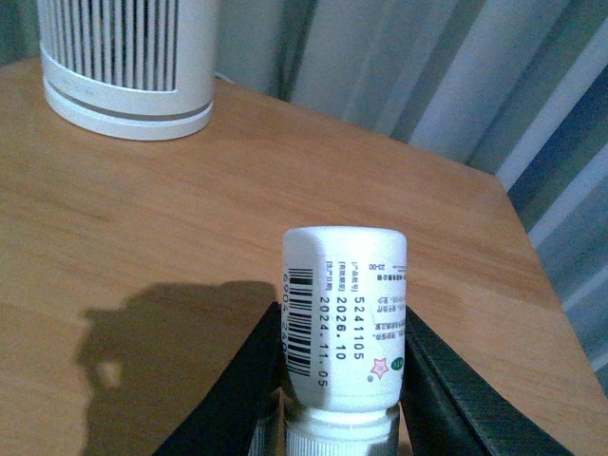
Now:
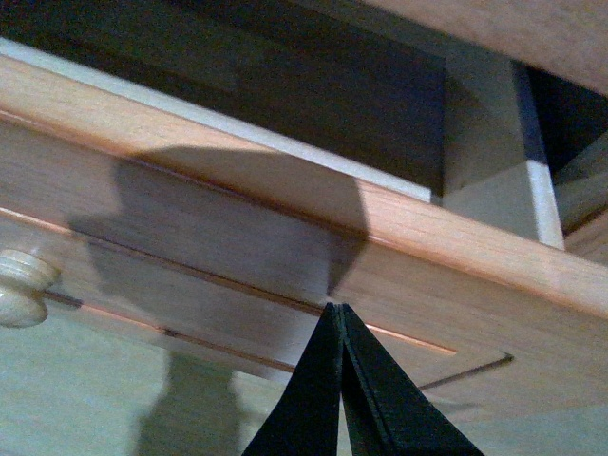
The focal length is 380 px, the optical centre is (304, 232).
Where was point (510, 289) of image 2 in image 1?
out of view
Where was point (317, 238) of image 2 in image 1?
out of view
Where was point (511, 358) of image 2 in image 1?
out of view
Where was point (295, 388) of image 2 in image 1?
on the gripper
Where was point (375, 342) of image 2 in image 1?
on the gripper
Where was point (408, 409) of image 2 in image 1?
on the gripper
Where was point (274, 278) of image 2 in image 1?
out of view
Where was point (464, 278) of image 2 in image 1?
out of view
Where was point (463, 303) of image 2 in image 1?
out of view
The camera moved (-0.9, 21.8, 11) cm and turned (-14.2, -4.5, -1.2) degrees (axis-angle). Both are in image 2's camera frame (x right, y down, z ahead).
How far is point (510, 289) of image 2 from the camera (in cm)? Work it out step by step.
Same point in image 1: out of view, so can't triangulate
Depth ≈ 7.9 cm
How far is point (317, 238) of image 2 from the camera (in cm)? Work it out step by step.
Same point in image 1: out of view, so can't triangulate
Depth ≈ 8.0 cm
